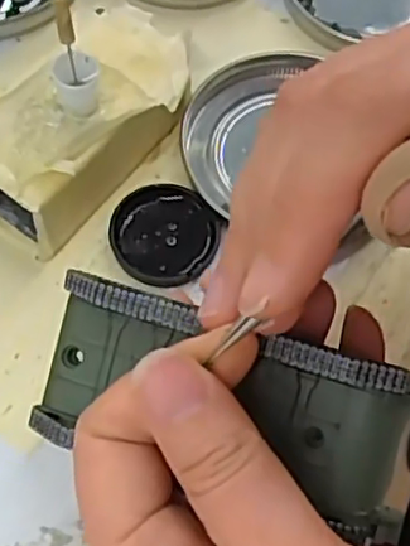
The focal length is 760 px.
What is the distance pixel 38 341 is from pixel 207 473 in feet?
0.328

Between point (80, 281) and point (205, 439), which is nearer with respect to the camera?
point (205, 439)

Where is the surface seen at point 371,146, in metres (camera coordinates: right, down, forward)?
(0.029, -0.022, 0.134)

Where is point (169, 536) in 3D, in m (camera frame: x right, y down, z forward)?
(-0.008, 0.057, 0.164)

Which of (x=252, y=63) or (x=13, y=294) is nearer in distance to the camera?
(x=13, y=294)

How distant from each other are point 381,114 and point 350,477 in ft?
0.293

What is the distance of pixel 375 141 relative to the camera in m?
0.133

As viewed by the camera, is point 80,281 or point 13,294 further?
point 13,294

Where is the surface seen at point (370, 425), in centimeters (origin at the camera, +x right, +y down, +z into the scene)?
(3.9, 3.6, 18.0)

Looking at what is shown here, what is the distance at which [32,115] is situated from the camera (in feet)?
0.778

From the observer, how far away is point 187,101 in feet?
0.893

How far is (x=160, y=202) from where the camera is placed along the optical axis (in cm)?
26.1

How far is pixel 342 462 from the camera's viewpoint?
0.179m

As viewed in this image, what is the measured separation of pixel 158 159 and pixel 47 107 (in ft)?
0.161

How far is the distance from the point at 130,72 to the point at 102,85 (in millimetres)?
10

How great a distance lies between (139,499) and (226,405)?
0.029 m

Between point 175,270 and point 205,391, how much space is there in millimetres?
93

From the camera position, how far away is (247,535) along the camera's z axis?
14.9 centimetres

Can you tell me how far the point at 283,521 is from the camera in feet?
0.496

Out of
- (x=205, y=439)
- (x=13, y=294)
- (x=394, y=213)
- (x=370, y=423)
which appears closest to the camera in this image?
(x=394, y=213)

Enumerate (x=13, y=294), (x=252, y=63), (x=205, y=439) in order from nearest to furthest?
(x=205, y=439) → (x=13, y=294) → (x=252, y=63)

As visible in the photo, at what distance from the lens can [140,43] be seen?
0.253 m

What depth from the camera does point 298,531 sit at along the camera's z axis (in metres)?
0.150
